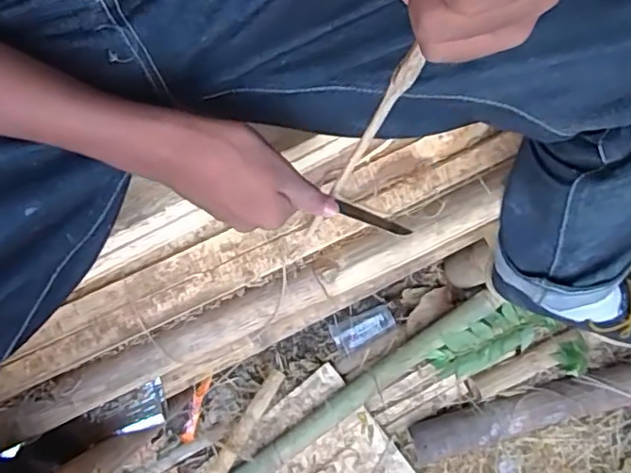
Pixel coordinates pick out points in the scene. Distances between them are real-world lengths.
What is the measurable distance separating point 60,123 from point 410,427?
105.0 cm

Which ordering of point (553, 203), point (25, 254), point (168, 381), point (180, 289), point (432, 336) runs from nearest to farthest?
point (25, 254), point (553, 203), point (180, 289), point (168, 381), point (432, 336)

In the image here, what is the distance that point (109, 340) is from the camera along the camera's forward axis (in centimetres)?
56.8

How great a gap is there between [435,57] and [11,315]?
0.295 meters

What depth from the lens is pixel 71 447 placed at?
715mm

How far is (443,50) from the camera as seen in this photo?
0.236 metres

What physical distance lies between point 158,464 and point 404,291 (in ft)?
2.062

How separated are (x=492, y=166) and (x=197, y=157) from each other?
33.8 cm

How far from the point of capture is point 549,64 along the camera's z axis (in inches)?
14.32

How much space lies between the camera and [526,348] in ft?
4.171

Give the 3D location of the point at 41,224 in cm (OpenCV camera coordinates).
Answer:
(-17.3, -0.7, 38.1)

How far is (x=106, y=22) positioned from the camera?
394mm

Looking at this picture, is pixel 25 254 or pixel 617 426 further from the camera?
pixel 617 426

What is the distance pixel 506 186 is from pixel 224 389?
33.81 inches

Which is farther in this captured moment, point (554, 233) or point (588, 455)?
point (588, 455)

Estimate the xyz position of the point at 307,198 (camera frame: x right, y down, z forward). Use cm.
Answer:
(-0.5, -2.7, 42.9)

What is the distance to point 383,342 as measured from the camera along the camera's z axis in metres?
1.266

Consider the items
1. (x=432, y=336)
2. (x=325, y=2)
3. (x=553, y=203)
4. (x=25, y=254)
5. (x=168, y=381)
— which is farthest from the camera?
(x=432, y=336)

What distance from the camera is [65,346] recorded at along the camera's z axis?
0.564 m

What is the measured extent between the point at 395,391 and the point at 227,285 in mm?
764

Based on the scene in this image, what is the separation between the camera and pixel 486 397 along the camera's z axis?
123.8 cm

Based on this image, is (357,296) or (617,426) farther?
(617,426)

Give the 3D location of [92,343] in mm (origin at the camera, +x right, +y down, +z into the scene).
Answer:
(-209, 100, 565)
